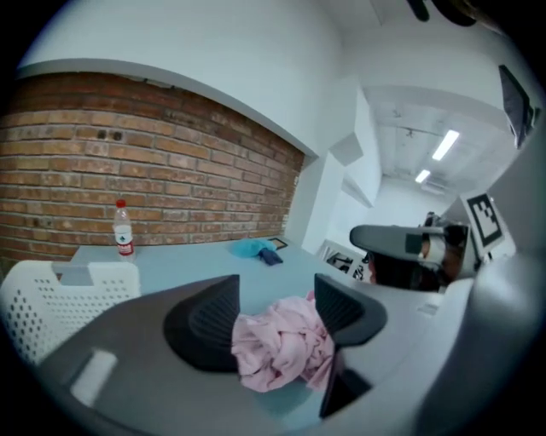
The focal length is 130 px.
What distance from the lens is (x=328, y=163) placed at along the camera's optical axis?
0.87 meters

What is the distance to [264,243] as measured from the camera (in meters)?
0.69

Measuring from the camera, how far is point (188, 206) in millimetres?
523

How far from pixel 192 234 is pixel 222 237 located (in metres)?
0.17

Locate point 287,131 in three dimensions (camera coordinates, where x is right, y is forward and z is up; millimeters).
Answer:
(71, 602, 425)

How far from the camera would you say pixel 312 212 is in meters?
0.90

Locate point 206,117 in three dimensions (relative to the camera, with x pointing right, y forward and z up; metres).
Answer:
(-0.293, 0.445, 0.419)

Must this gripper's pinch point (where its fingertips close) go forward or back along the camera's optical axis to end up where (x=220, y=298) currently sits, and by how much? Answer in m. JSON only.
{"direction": "back", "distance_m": 0.046}

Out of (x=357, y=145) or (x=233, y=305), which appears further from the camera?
(x=357, y=145)

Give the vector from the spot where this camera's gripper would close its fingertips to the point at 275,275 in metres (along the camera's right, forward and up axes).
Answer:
(-0.004, 0.425, -0.224)

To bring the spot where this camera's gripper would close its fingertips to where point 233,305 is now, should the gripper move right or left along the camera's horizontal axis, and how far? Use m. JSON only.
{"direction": "left", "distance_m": 0.037}

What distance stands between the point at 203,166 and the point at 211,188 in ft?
0.36

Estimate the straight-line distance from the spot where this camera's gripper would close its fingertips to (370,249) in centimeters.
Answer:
10.2

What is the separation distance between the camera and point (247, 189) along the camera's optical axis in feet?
2.35

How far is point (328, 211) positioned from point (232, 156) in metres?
0.88

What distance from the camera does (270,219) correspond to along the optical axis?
2.997 ft

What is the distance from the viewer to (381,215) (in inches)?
156.46

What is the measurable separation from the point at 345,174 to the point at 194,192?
148.7 cm

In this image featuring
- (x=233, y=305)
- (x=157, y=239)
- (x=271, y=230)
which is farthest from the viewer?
(x=271, y=230)

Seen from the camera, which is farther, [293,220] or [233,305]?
[293,220]

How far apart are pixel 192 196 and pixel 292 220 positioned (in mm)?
728

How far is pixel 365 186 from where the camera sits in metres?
2.17

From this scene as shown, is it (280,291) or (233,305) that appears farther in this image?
(280,291)

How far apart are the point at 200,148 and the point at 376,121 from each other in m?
3.21

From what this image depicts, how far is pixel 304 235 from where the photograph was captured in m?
0.93

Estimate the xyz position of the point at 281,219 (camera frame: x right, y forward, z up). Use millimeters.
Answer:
(54, 995, -49)

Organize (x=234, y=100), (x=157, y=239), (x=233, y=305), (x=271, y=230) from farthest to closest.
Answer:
(x=271, y=230), (x=157, y=239), (x=234, y=100), (x=233, y=305)
